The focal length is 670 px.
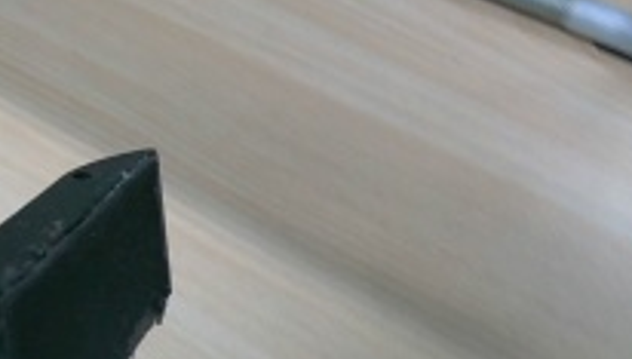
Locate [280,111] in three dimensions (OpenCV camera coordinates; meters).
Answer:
(-0.010, -0.021, 0.205)

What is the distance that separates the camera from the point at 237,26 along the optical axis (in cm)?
22.2

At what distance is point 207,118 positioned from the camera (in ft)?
0.684

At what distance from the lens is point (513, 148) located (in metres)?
0.190

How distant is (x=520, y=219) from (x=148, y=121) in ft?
0.377

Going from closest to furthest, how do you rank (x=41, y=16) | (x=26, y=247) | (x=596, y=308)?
1. (x=26, y=247)
2. (x=596, y=308)
3. (x=41, y=16)

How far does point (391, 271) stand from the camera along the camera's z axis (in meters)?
0.180

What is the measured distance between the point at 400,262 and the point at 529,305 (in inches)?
1.40

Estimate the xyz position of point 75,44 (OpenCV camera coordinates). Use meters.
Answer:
(-0.078, -0.045, 0.227)

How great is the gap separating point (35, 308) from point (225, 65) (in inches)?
6.09

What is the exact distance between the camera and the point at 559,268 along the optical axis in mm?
174

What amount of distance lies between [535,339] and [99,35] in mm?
166

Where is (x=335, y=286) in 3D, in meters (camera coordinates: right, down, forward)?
(0.006, 0.028, 0.180)

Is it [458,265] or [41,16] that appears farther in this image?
[41,16]

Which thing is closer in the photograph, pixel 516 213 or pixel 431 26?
pixel 516 213

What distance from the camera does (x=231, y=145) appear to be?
7.99 inches

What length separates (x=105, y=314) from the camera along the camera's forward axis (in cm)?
8.1

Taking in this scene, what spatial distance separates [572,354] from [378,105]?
0.089m

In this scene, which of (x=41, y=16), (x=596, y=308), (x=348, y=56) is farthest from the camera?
(x=41, y=16)

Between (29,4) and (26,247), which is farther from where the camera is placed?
(29,4)

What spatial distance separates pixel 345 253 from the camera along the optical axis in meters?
0.184

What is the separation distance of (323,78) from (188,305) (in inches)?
3.07

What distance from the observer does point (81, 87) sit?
21.9 cm
